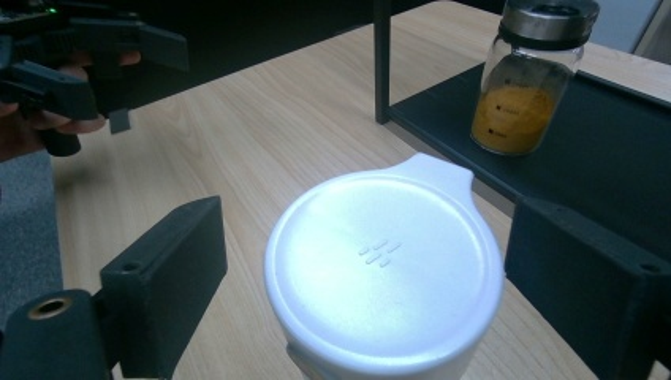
Prompt: Tell me the distance between the camera and the surface at <643, 227>.
Response: About 28.0 cm.

Prompt: What's the z-distance of the pale wooden table at <261, 135> from the camera?
Response: About 46.0 cm.

Prompt: Could you estimate how far the surface at <633, 97> is from the camera?
Response: About 40.2 cm.

Prompt: closer one? the surface at <43, 325> / the surface at <222, 170>
Response: The surface at <43, 325>.

Prompt: Estimate the camera's range to the surface at <417, 102>.
Response: About 44.4 cm.

Prompt: whats closer to the camera the surface at <345, 171> or the surface at <502, 201>
Response: The surface at <502, 201>.

